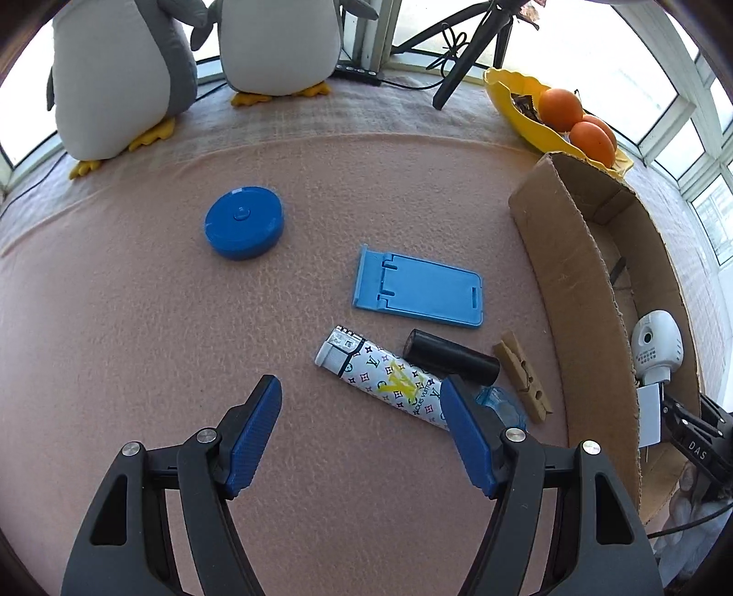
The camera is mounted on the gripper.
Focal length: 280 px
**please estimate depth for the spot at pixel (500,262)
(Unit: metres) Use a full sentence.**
The depth of the spot at pixel (500,262) is 0.177 m.

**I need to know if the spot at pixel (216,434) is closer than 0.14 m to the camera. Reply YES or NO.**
YES.

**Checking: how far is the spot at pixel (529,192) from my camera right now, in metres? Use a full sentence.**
The camera sees the spot at pixel (529,192) at a depth of 0.163 m.

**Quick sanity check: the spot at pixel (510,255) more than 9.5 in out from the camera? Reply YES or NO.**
NO.

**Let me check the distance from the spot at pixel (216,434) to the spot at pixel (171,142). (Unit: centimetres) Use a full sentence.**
The spot at pixel (216,434) and the spot at pixel (171,142) are 26.3 cm apart.

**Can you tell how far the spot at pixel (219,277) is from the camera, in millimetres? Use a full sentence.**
The estimated depth of the spot at pixel (219,277) from the camera is 148 mm.

